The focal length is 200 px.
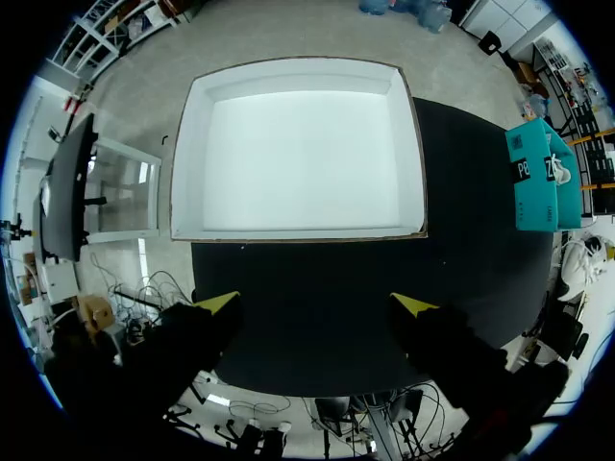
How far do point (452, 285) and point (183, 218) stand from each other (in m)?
0.539

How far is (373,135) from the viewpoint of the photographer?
34.3 cm

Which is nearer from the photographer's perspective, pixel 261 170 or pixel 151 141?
pixel 261 170

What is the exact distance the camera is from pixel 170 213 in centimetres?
24.9

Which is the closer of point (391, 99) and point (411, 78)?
point (391, 99)

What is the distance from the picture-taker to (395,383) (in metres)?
0.362

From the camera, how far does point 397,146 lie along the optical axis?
1.082 ft

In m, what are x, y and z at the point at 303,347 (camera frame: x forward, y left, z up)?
(0.361, 0.018, -0.248)

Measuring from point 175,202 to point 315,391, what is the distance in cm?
49.7

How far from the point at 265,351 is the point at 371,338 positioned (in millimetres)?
224

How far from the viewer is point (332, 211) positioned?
35.0cm

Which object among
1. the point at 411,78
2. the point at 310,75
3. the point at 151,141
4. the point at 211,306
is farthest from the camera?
the point at 151,141

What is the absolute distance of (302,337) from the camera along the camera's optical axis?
0.360m

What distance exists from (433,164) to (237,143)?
1.286 ft

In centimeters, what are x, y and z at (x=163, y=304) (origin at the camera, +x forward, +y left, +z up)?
(117.7, 115.6, -61.5)

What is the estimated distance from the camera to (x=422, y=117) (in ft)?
1.129

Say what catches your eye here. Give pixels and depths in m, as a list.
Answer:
- white box (298,144): 0.345 m

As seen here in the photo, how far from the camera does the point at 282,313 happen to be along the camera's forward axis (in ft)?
1.178
